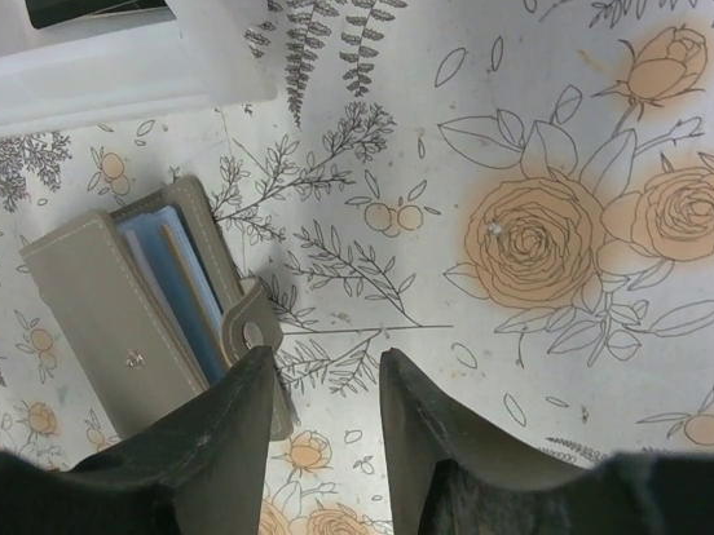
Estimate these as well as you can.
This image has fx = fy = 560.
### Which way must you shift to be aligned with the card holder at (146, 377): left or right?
left

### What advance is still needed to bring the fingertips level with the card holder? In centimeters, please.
3 cm

